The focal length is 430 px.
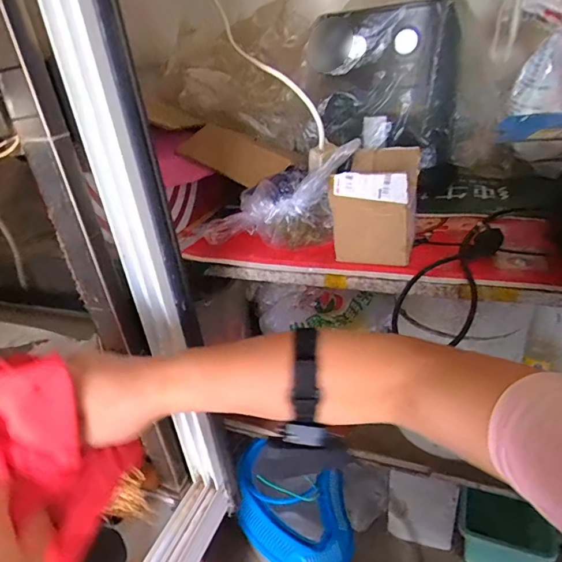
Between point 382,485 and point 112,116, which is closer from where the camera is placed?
point 112,116

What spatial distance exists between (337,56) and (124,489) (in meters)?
0.699

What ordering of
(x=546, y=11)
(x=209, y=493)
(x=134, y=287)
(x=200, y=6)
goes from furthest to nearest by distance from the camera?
(x=200, y=6) > (x=546, y=11) > (x=209, y=493) > (x=134, y=287)

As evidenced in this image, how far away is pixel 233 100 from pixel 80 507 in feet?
2.281

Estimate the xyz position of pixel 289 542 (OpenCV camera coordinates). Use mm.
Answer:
(15, 477, 779)

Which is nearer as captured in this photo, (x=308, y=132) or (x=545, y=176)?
(x=308, y=132)

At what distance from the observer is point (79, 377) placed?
1.074ft

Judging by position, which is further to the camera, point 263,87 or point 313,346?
point 263,87

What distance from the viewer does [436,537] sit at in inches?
34.53

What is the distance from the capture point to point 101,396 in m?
0.322

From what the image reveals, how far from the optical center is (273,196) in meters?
0.599

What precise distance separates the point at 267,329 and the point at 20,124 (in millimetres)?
485

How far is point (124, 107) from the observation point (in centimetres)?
36.8

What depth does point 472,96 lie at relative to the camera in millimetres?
690

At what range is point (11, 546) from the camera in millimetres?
261

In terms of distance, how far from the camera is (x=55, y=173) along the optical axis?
15.43 inches

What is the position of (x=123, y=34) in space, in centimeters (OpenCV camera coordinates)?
(-12.5, -19.5, 33.9)

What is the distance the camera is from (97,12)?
0.334 metres

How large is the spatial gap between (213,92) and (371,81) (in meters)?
0.280

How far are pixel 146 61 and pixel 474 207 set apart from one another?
3.337 feet

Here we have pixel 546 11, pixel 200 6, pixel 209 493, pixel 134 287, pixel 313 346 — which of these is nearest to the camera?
pixel 313 346

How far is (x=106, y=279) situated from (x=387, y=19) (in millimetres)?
553

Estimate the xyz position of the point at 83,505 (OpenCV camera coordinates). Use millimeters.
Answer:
(-149, 169, 323)
